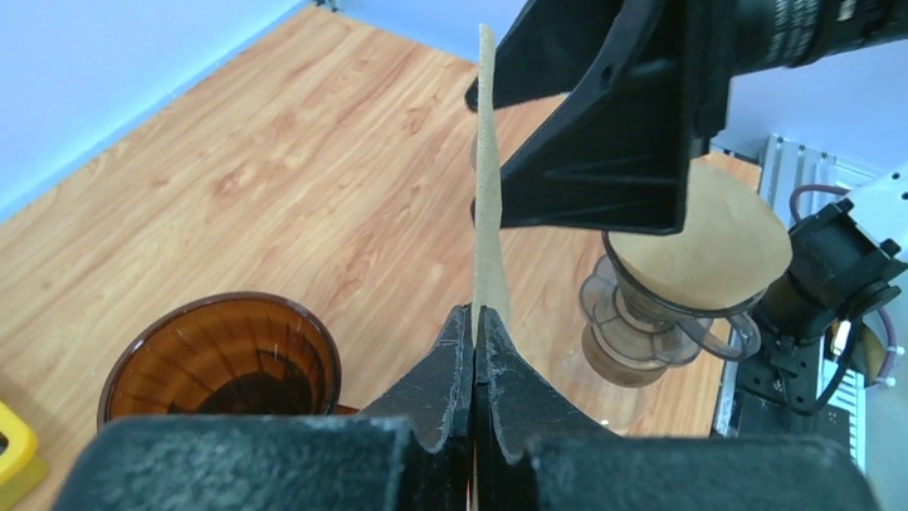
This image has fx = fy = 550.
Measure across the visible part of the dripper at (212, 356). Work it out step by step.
Real size ≈ 10.2 cm
Opposite edges: (114, 363), (337, 349)
Size in the image = √((337 − 114)² + (363 − 349)²) = 223 px
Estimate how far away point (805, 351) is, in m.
0.529
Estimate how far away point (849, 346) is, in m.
0.537
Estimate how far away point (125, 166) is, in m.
0.602
